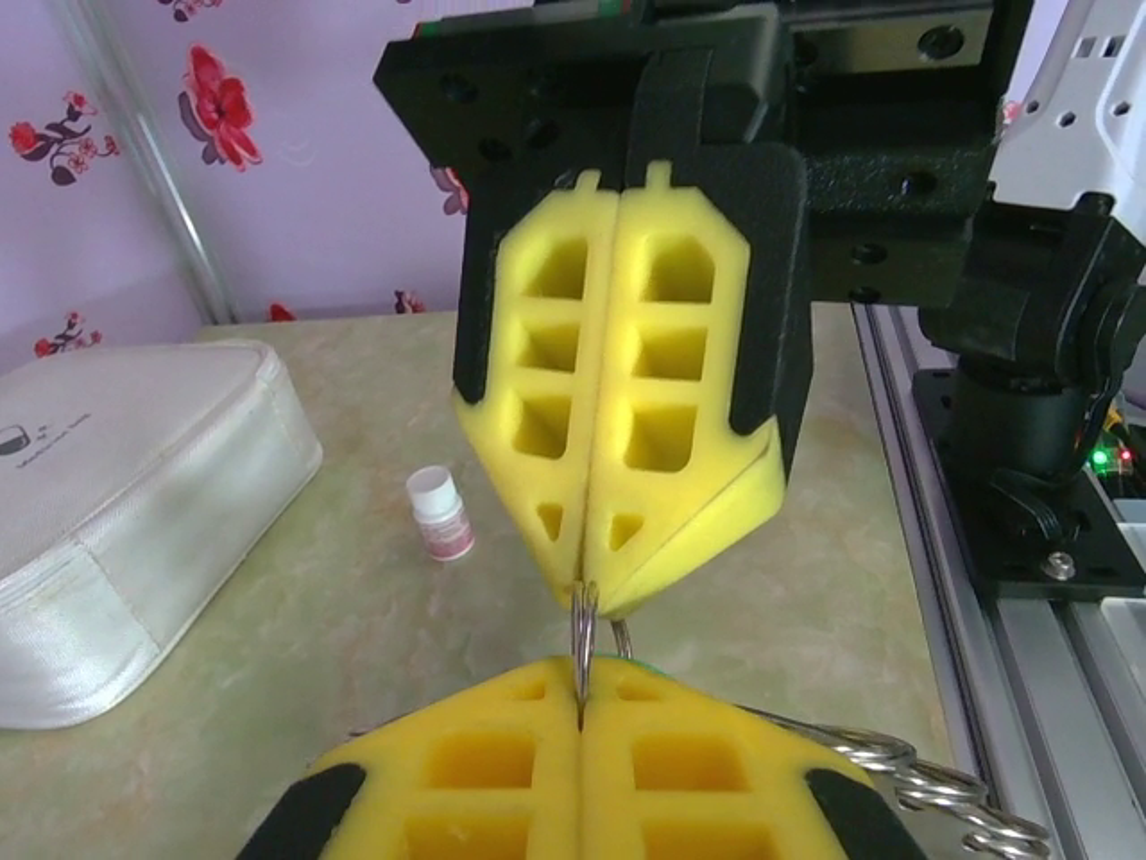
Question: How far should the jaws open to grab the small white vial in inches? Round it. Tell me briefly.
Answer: Looks like 1 in.

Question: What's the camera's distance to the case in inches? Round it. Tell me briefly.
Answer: Roughly 15 in from the viewpoint.

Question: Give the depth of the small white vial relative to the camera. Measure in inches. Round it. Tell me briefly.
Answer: Maybe 15 in.

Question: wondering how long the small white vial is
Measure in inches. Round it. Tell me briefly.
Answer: My estimate is 2 in.

